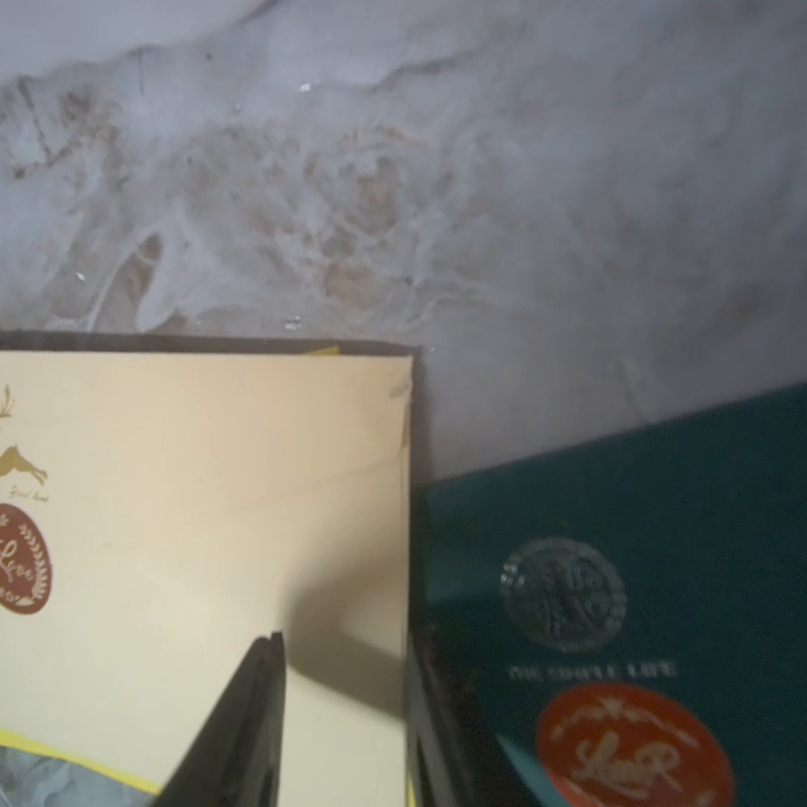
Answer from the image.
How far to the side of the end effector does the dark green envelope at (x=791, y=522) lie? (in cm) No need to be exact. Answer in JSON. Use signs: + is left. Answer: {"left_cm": -7}
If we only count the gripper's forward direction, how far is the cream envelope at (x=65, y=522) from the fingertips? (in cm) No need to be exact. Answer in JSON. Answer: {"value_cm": 3}
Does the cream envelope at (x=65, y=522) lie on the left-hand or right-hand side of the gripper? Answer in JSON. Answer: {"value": "left"}
